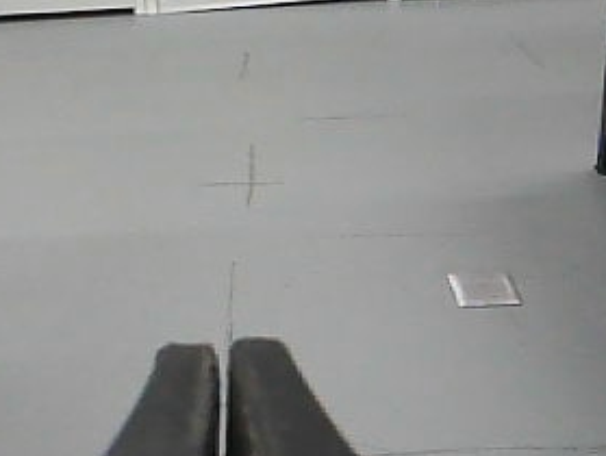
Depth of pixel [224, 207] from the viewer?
2.41 m.

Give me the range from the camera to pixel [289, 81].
3.16 m.

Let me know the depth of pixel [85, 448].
1.66 m.

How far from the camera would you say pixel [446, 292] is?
2.05 m.

